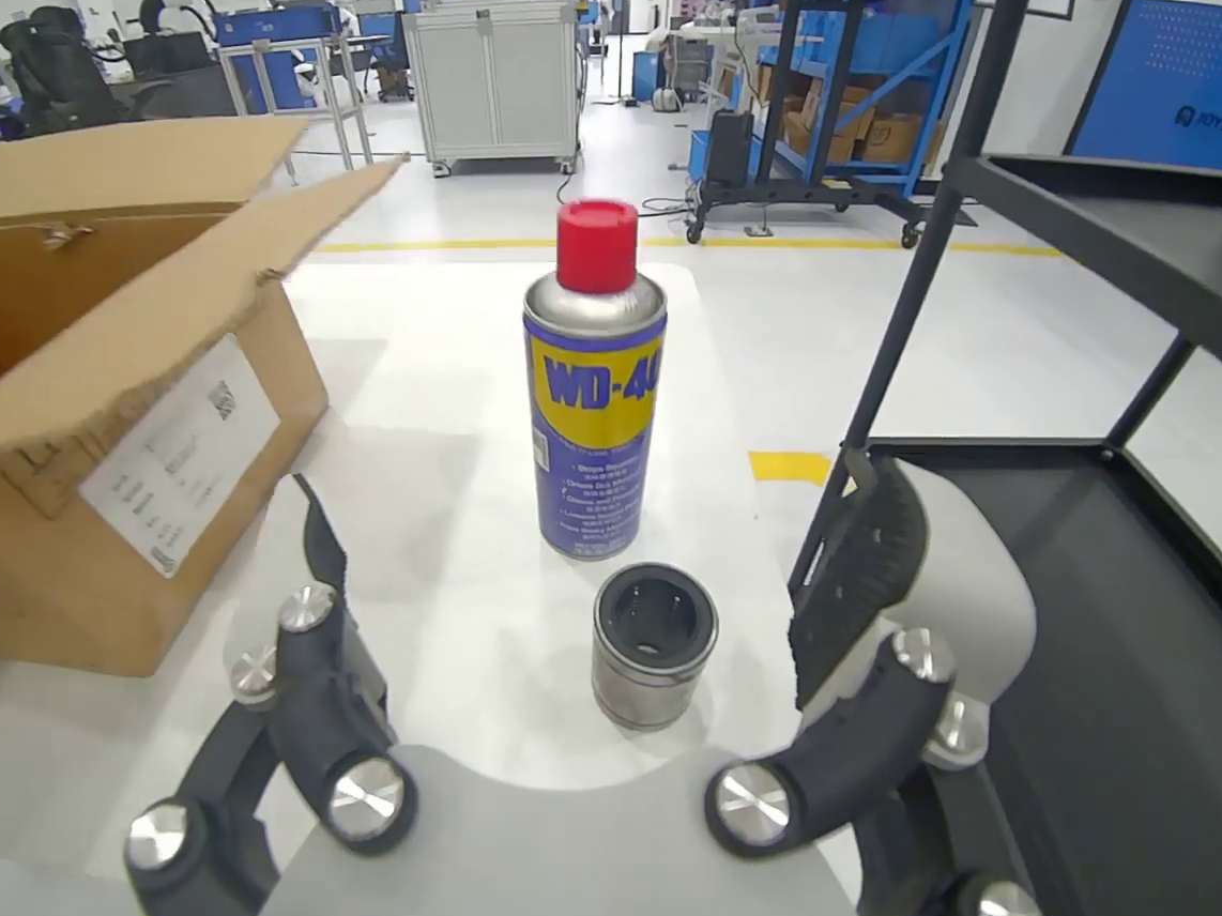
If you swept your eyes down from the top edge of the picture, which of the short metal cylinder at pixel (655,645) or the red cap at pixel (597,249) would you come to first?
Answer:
the red cap
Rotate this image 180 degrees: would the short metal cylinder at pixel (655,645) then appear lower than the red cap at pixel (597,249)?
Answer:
no
